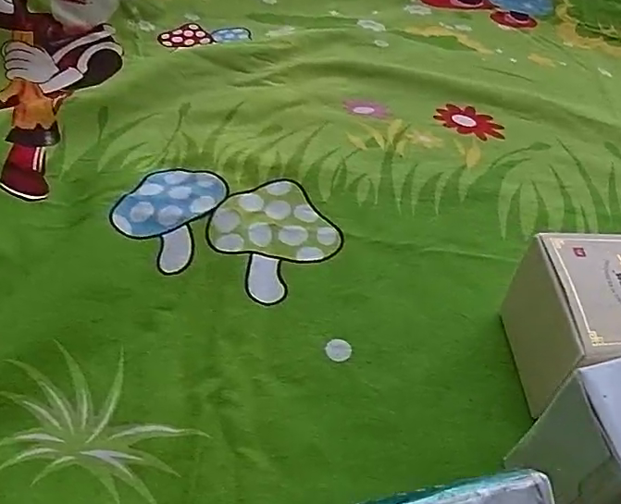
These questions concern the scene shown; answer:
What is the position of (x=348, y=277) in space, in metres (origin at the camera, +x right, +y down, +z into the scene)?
(0.016, 0.011, 0.239)

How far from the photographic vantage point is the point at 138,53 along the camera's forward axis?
14.17 inches

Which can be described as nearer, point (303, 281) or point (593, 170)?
point (303, 281)

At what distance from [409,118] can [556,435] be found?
214 mm

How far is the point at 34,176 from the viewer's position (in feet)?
0.868

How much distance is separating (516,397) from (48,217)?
0.720 feet

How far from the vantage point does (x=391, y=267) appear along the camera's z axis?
24.4 cm

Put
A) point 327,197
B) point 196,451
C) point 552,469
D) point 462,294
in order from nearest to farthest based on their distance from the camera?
1. point 552,469
2. point 196,451
3. point 462,294
4. point 327,197

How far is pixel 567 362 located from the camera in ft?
0.553

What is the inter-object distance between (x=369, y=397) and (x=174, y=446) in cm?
7.3

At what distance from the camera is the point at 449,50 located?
382 millimetres

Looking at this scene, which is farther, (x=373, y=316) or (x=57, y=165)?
(x=57, y=165)

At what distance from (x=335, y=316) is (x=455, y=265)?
0.061 m

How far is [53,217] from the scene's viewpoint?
0.817 ft

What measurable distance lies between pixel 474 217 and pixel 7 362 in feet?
0.701

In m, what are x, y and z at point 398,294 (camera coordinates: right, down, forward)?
(0.036, 0.017, 0.235)

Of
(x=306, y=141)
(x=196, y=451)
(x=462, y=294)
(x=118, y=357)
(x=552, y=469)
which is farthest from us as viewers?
(x=306, y=141)

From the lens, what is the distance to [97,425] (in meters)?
0.189

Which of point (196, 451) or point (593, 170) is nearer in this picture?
point (196, 451)

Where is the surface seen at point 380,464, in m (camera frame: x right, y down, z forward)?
(0.024, 0.073, 0.186)

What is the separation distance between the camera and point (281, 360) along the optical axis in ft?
0.696

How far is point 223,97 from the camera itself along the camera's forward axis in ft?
1.068

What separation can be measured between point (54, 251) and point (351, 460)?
0.155 metres
